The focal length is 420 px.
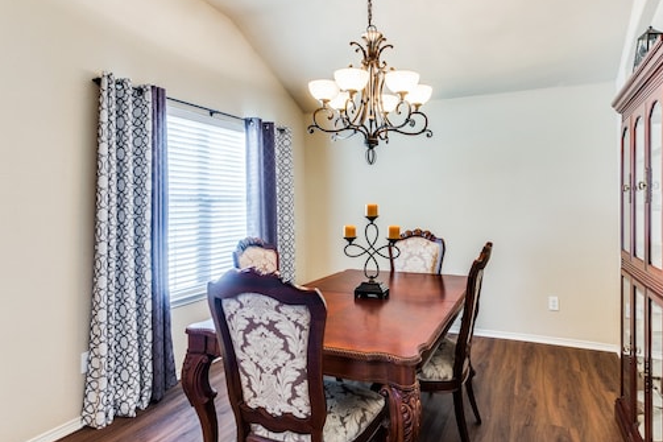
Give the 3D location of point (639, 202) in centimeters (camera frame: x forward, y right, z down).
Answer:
(191, 150, -9)

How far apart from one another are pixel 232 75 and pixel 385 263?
2343 millimetres

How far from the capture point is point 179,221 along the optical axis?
134 inches

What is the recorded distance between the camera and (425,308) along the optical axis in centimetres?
217

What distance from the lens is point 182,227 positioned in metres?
3.42

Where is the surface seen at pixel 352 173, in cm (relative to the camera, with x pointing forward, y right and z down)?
(466, 24, -53)

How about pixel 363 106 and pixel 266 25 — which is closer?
pixel 363 106

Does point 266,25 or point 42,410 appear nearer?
point 42,410

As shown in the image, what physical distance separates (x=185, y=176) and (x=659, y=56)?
10.2ft

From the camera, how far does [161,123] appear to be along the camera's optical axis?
9.82 ft

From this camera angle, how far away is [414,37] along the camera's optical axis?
11.3 ft

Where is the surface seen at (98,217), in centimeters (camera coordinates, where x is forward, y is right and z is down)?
(266, -140, -3)

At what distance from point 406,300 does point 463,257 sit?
6.47 ft

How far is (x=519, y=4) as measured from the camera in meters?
2.93

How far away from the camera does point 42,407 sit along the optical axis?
8.25 ft

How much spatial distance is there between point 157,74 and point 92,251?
4.35 ft

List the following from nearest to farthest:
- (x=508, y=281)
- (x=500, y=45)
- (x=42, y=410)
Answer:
1. (x=42, y=410)
2. (x=500, y=45)
3. (x=508, y=281)

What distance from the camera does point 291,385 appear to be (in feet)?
5.07

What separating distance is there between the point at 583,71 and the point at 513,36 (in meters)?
0.75

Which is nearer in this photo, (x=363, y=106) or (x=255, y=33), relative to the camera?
(x=363, y=106)

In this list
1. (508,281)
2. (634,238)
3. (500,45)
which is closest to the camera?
(634,238)

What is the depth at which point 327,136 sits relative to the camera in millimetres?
4727

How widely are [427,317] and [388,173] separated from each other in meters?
2.64
